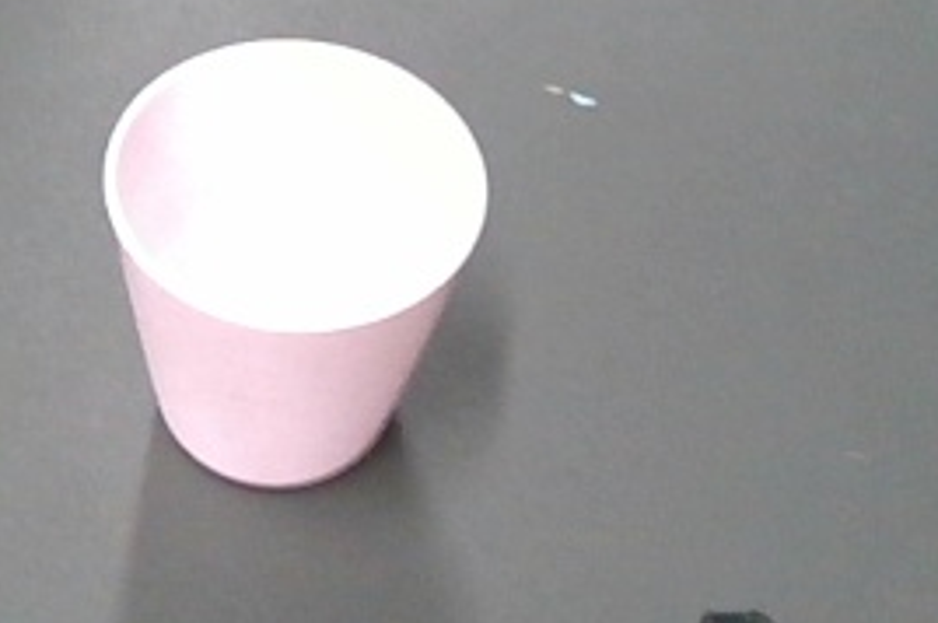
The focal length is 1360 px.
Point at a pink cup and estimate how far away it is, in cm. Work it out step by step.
Position in the image: (299, 257)
Endpoints: (173, 436), (360, 52)
Size in the image = √((360 - 173)² + (436 - 52)²) = 427 px
True size ≈ 9.5 cm
Depth = focal length × true size / size in the image = 1360 × 9.5 / 427 = 30.3 cm
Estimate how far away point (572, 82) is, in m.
0.415
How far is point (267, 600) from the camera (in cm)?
29.6
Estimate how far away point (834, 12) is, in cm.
45.3
